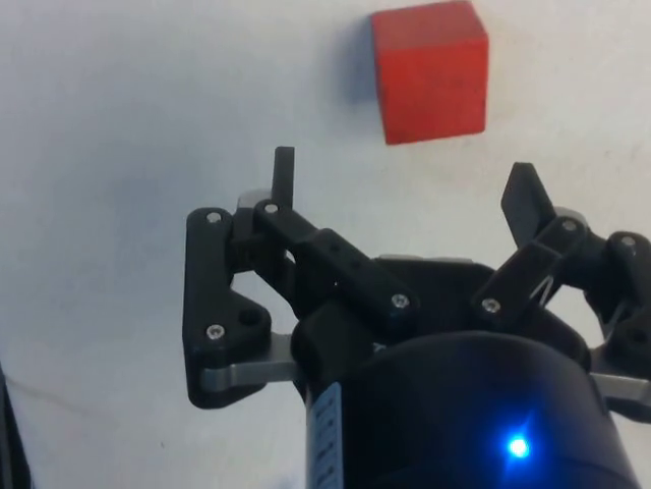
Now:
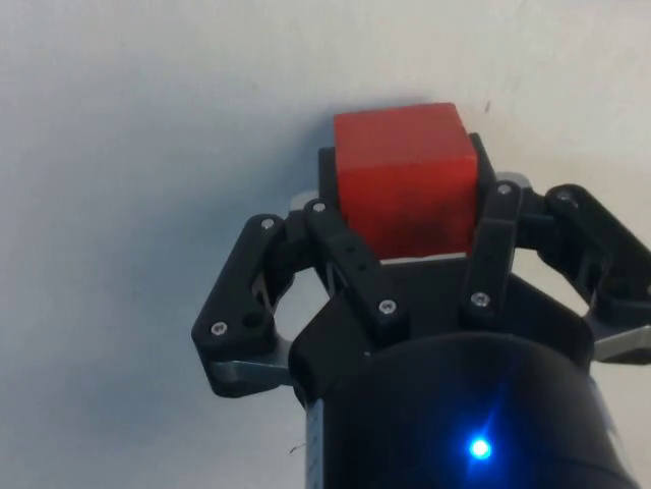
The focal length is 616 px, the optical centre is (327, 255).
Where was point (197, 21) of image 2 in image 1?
out of view
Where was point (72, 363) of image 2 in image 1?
[122, 225]
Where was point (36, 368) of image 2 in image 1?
[89, 229]
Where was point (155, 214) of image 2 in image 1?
[201, 86]
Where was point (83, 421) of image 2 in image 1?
[128, 281]
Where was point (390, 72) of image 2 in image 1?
out of view
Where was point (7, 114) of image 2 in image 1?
out of view
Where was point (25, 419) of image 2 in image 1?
[77, 277]
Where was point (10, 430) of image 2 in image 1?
[63, 288]
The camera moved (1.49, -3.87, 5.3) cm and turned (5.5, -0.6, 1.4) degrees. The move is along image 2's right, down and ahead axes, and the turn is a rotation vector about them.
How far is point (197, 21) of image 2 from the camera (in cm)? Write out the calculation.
In image 1: out of view, so can't triangulate
Depth: about 25.0 cm
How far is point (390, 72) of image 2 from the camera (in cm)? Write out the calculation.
In image 1: out of view, so can't triangulate
Depth: about 26.4 cm
